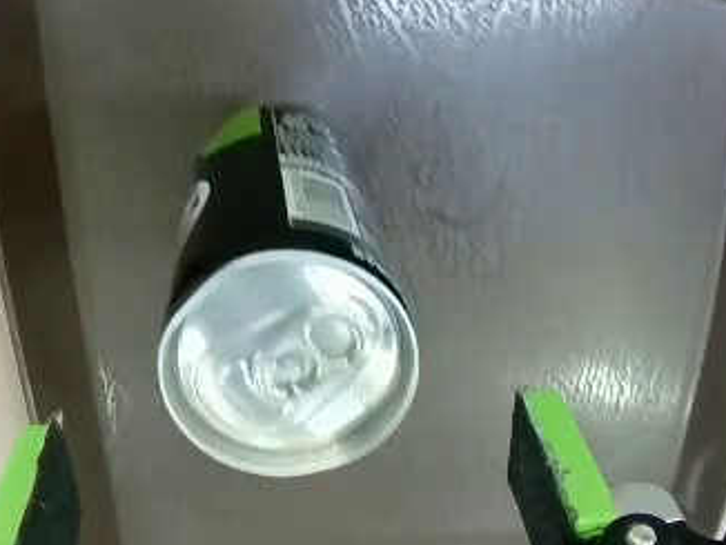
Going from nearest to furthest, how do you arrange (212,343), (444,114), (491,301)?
(212,343) → (444,114) → (491,301)

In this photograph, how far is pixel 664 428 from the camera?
13.43 inches

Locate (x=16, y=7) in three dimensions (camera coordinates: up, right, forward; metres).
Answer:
(0.081, -0.105, 0.220)

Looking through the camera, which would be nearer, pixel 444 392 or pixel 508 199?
pixel 508 199

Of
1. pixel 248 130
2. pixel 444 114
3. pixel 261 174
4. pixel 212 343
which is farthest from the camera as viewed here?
pixel 444 114

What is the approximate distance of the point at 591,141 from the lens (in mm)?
276

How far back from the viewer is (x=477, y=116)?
0.870 feet

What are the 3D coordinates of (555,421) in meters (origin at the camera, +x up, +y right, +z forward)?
(-0.025, 0.032, 0.128)

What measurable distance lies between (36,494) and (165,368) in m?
0.046

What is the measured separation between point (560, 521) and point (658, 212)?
0.688 ft

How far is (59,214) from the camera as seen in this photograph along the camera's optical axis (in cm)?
25.6

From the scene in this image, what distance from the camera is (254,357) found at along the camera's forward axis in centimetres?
15.7

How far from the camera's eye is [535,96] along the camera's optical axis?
0.870 ft

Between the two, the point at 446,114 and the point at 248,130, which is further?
the point at 446,114

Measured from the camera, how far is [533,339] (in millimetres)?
308

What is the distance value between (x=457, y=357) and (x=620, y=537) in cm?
20.8

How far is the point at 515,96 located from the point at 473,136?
0.78 inches

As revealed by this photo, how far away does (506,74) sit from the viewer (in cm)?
26.0

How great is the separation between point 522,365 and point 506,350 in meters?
0.011

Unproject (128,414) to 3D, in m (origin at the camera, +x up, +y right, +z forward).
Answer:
(-0.056, -0.089, 0.297)

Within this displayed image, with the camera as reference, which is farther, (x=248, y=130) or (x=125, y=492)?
(x=125, y=492)

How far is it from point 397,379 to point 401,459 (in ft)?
0.553

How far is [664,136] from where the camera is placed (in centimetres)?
28.0
